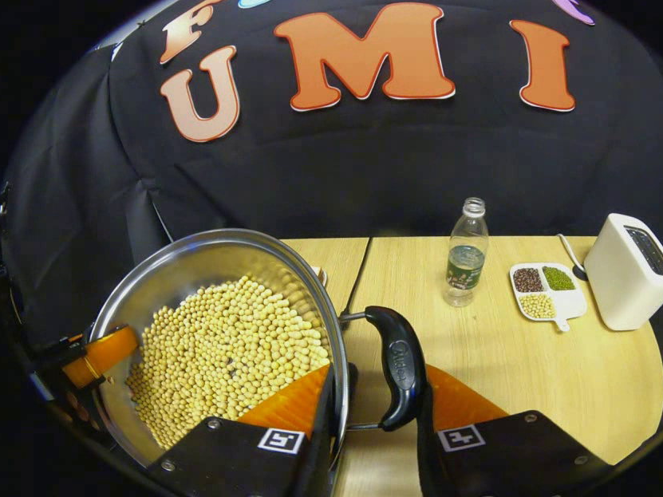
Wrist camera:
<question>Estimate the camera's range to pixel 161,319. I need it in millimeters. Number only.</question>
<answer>234</answer>
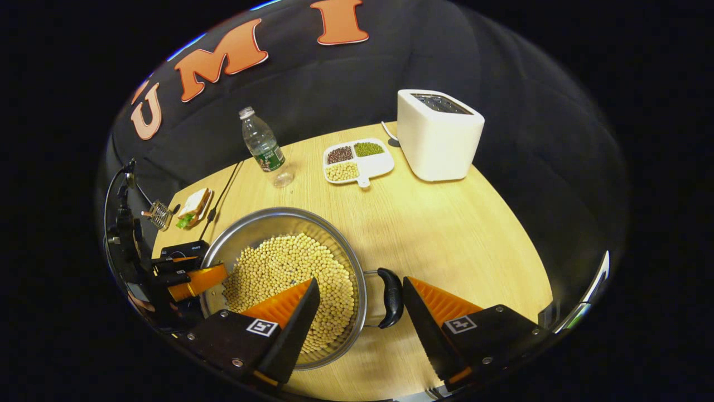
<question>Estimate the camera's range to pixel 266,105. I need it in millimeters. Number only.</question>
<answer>472</answer>
